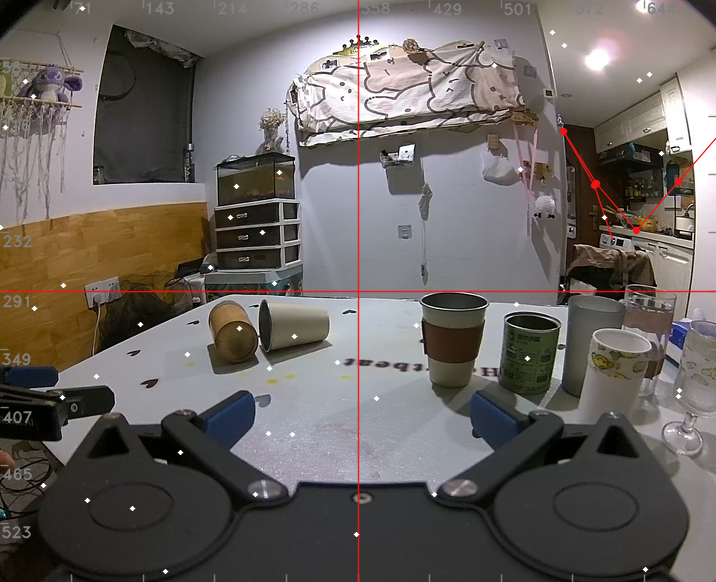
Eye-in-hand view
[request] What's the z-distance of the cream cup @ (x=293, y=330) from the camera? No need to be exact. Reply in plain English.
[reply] About 50cm from the camera.
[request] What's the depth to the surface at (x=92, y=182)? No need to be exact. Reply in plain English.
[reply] Its depth is about 87cm.
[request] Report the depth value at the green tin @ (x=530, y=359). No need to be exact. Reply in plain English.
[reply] I'd say 34cm.
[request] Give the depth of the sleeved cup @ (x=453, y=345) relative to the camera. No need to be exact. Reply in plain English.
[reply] Its depth is about 37cm.
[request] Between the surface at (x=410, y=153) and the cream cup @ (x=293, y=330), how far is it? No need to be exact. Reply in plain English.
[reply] About 99cm apart.
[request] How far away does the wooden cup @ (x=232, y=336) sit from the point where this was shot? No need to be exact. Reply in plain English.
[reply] Somewhere near 46cm.
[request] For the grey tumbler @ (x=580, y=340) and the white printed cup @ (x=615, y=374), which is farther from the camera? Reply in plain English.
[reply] The grey tumbler, by depth.
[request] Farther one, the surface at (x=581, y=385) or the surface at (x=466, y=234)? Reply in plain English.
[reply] The surface at (x=466, y=234) is further.
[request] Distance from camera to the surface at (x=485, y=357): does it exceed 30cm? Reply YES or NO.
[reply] YES
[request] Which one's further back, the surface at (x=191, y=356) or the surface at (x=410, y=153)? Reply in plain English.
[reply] That's the surface at (x=410, y=153).
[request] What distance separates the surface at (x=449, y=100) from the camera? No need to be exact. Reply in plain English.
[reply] It's 108cm away.
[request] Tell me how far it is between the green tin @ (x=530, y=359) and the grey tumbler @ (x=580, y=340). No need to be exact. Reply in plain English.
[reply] ~6cm
